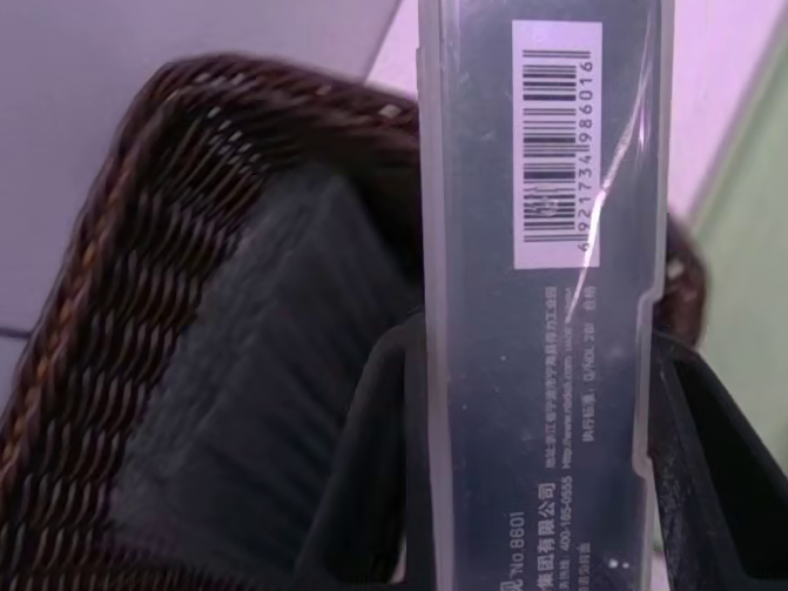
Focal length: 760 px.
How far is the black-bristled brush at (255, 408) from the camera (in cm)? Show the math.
Real span ≈ 12.8 cm
Edges: (184, 562), (356, 195)
Span in the image = sqrt((356 - 184)^2 + (562 - 195)^2) = 405 px
Distance = focal length * real span / span in the image = 760 * 12.8 / 405 = 24.0 cm
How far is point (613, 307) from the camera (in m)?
0.11
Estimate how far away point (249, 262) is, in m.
0.26
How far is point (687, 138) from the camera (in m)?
0.29
